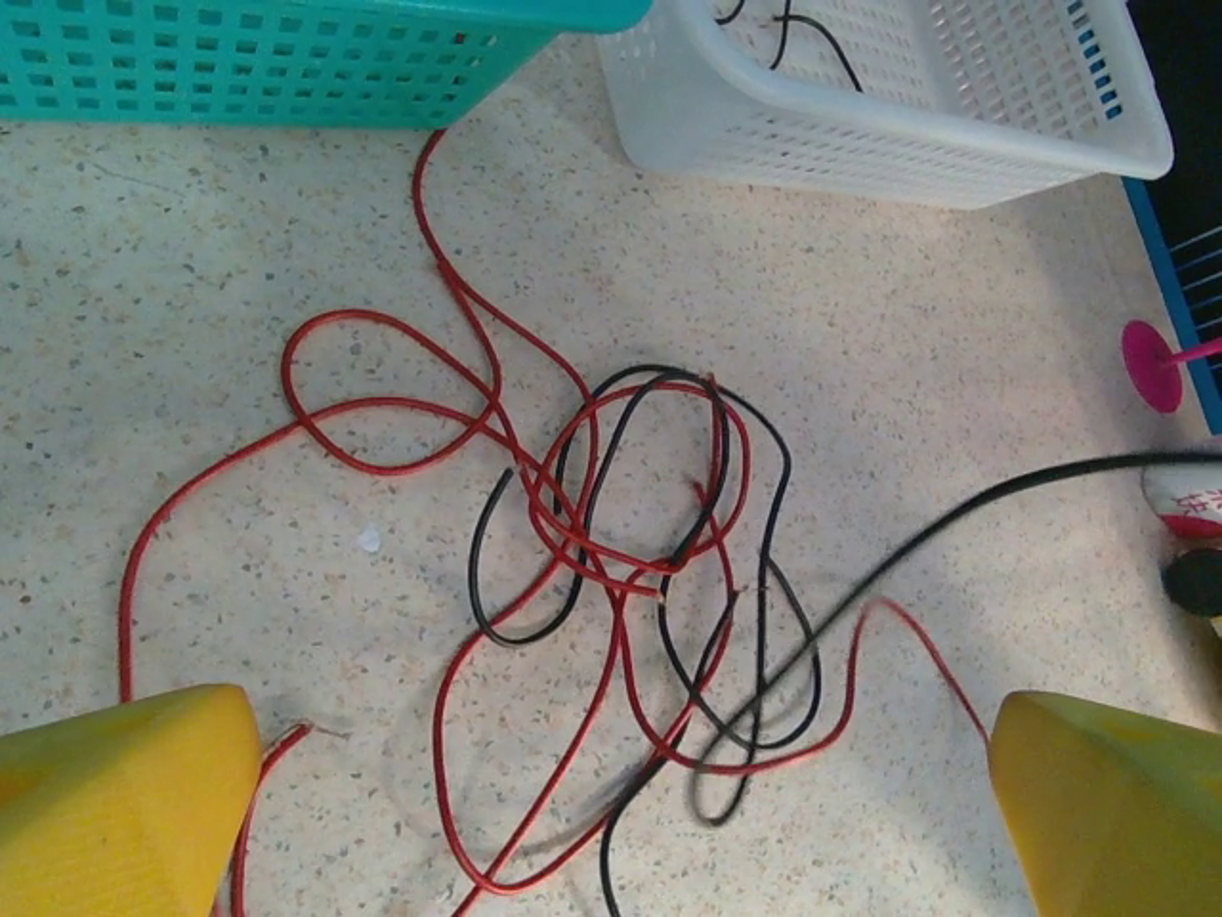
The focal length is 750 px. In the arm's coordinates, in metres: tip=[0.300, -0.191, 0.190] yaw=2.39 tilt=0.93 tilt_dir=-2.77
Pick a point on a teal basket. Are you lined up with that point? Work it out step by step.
Teal basket: at (222, 62)
Where the gripper would land, going straight down: (351, 718)
Offset right in the picture ≈ -0.070 m
Offset up in the picture ≈ 0.188 m
Picture right, in the arm's axes = (cos(yaw), sin(yaw)) = (cos(2.39), sin(2.39)) = (-0.731, 0.683)
Picture up, in the arm's axes = (-sin(yaw), cos(yaw)) = (-0.683, -0.731)
Move = offset right × picture right + offset up × picture up = -0.070 × (-0.731, 0.683) + 0.188 × (-0.683, -0.731) = (-0.077, -0.185) m
Target = tip + move = (0.300, -0.191) + (-0.077, -0.185) = (0.223, -0.376) m
Distance to move = √((-0.077)² + (-0.185)²) = 0.200 m
Lined up (within 0.02 m)? 0.200 ≥ 0.02, so no
